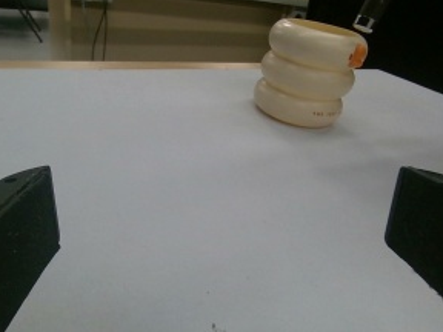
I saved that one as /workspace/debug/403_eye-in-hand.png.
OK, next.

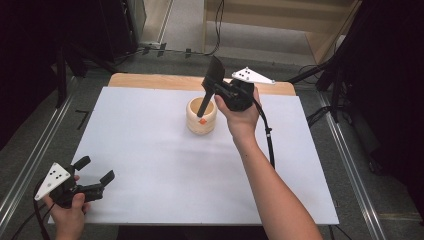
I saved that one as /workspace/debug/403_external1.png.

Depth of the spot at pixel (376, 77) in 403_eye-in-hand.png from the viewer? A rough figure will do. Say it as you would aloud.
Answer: Twenty-six inches
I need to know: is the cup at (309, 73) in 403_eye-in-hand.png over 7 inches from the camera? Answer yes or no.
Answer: Yes
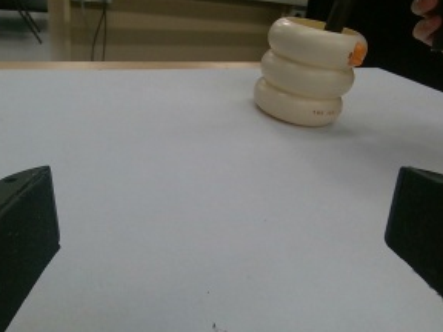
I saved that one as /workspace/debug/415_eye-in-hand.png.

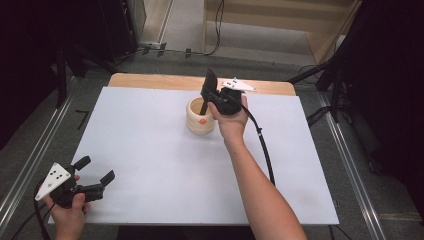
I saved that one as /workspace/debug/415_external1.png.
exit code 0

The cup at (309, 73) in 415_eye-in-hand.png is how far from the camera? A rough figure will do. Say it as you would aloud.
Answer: Fourteen inches
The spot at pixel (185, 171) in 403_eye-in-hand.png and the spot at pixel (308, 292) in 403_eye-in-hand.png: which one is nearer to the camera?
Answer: The spot at pixel (308, 292) in 403_eye-in-hand.png
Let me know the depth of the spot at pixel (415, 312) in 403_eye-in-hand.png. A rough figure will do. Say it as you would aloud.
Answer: Seven inches
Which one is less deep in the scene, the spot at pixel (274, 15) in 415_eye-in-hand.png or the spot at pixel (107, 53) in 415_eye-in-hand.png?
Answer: The spot at pixel (107, 53) in 415_eye-in-hand.png
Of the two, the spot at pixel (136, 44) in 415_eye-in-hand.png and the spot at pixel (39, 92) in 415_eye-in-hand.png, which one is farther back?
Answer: The spot at pixel (136, 44) in 415_eye-in-hand.png
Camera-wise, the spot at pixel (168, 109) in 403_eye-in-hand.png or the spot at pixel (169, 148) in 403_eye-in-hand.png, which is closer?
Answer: The spot at pixel (169, 148) in 403_eye-in-hand.png
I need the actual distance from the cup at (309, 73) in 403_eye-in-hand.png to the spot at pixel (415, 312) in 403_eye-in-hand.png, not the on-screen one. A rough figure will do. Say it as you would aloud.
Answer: Nine inches
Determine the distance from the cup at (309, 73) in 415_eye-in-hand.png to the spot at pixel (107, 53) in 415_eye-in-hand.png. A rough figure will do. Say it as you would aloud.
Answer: Fifty-five inches
